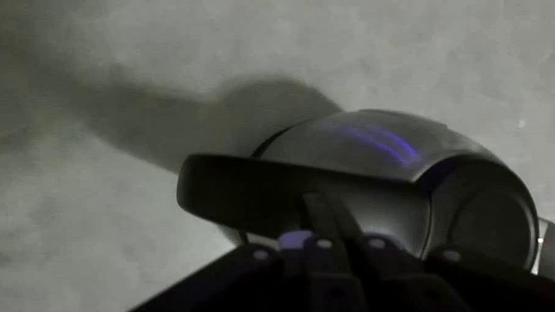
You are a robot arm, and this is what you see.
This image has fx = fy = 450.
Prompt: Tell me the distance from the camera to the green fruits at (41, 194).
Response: Can't see any green fruits.

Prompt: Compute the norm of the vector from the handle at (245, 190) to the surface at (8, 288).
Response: 28.6 centimetres.

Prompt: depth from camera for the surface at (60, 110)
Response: 38.5 centimetres.

